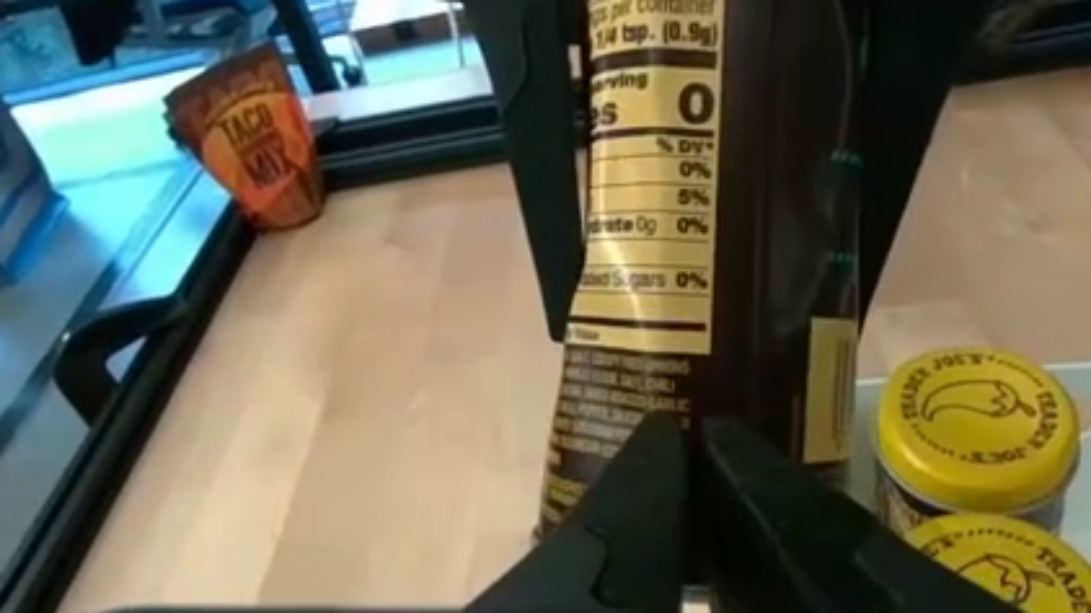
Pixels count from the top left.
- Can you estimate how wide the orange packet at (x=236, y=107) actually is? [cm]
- 7.1 centimeters
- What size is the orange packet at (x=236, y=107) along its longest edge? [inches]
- 4.4 inches
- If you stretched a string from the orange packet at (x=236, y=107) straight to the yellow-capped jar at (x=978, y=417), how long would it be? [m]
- 0.485 meters
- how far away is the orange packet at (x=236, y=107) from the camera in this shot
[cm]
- 53.4 centimeters
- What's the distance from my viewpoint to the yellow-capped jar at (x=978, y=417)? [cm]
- 21.4 centimeters
